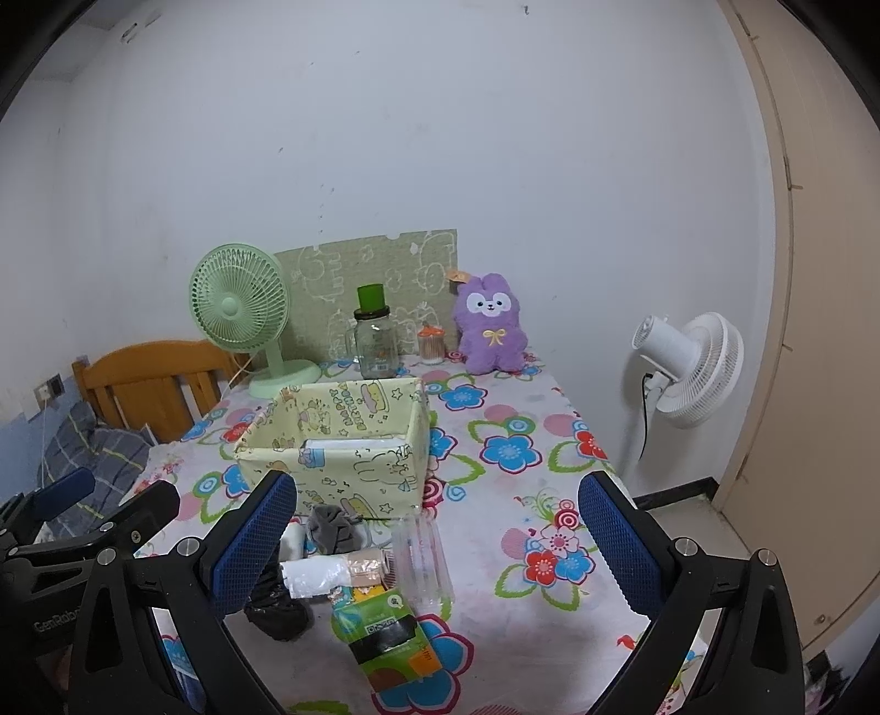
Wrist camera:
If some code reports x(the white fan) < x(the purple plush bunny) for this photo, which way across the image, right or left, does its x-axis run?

left

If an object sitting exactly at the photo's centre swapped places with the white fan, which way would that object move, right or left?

right

